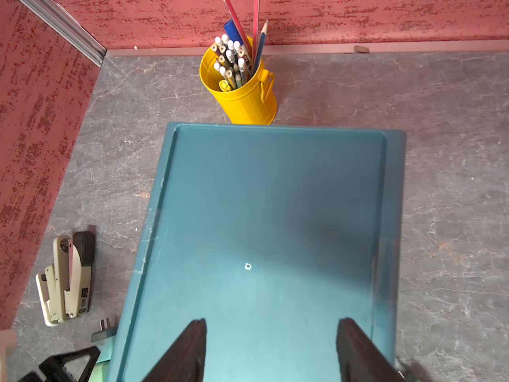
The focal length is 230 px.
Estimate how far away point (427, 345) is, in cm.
30.6
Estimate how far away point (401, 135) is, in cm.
14.9
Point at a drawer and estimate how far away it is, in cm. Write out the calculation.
Location: (263, 214)
Endpoints: (134, 263), (399, 275)
Size in the image = sqrt((399 - 134)^2 + (275 - 263)^2) = 265 px
Actual size: about 18.3 cm
Distance = focal length * actual size / size in the image = 230 * 18.3 / 265 = 15.9 cm
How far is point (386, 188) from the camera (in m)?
0.146
